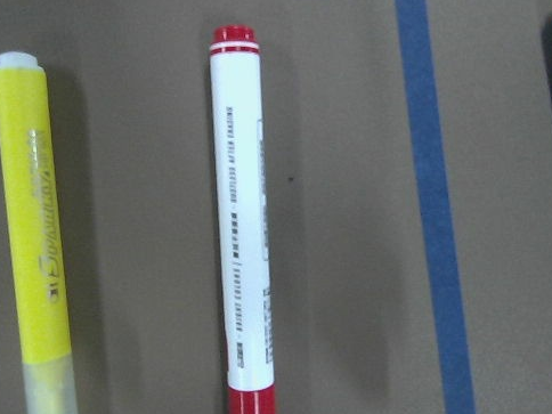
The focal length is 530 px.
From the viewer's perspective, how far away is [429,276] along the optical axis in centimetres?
17.8

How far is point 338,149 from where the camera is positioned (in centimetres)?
17.6

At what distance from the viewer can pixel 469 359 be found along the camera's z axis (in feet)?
0.590

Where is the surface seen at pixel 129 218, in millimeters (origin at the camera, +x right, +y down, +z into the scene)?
(-49, 4, 179)

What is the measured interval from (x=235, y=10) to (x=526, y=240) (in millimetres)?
123

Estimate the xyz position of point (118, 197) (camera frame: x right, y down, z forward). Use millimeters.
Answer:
(-53, -3, 178)

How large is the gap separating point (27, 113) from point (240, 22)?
0.241 ft

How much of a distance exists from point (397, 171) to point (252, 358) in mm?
76

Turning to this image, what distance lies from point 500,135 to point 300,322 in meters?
0.091

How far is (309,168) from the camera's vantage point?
177 mm

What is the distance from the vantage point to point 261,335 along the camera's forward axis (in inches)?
6.57

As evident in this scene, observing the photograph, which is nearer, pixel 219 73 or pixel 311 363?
pixel 219 73

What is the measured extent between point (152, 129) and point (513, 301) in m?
0.134

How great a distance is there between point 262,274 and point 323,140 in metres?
0.048

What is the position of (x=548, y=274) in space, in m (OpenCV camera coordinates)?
(0.091, 0.022, 0.177)

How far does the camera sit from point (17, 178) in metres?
0.164

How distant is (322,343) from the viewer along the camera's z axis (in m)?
0.181

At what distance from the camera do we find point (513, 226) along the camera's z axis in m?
0.177

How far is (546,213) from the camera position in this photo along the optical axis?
0.176 m
